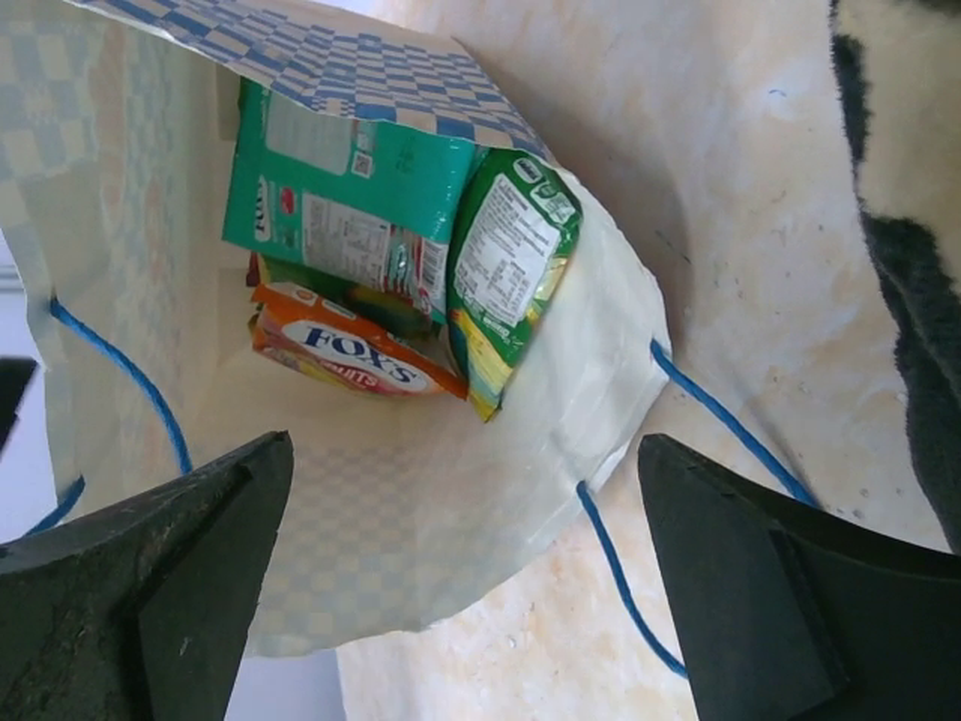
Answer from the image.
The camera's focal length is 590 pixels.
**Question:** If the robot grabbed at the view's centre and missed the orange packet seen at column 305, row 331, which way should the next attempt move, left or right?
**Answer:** Left

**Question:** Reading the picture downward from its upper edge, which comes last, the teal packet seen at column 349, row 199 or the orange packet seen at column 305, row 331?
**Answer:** The orange packet

